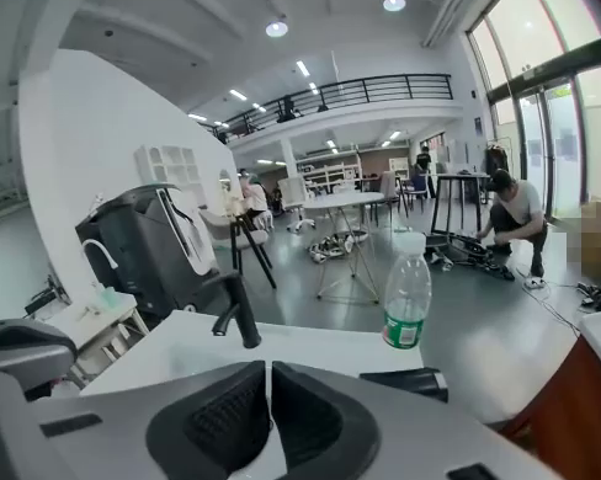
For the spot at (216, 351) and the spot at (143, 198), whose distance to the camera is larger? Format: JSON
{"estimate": "spot at (143, 198)"}

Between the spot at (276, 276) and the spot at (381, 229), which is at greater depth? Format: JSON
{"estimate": "spot at (381, 229)"}

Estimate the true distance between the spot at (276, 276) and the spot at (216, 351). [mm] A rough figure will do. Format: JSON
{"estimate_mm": 1390}

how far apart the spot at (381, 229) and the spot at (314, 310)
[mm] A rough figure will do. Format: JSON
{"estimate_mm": 1795}

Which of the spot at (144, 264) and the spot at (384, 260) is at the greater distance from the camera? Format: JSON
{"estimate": "spot at (384, 260)"}

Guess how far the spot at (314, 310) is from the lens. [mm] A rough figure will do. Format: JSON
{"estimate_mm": 1179}

